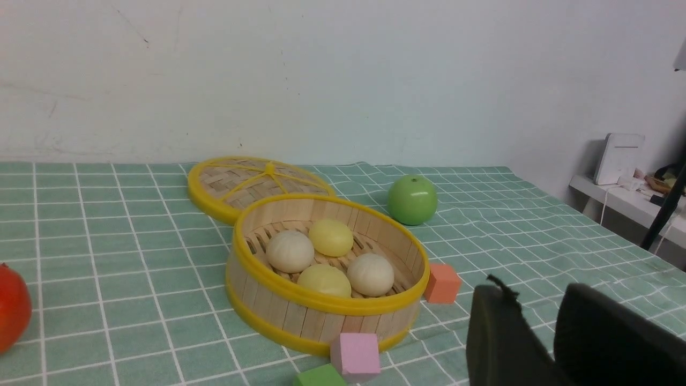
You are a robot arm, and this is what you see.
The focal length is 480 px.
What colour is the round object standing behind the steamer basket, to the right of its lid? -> The round object is green.
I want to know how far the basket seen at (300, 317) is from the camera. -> 45.0 cm from the camera.
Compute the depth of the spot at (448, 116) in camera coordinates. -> That's 103.9 cm.
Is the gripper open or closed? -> Can't tell from this view.
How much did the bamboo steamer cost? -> The photo can't tell us that.
